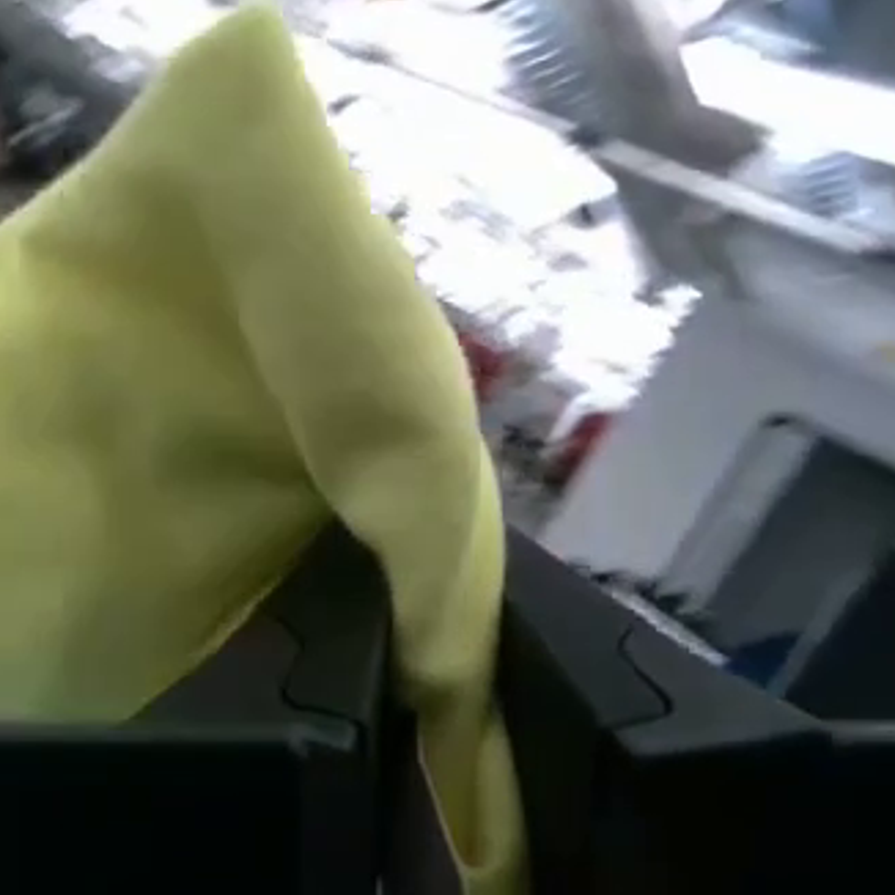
**The gripper tips — how far from the neon yellow garment at pixel (426, 553)?**
Approx. 28 millimeters.

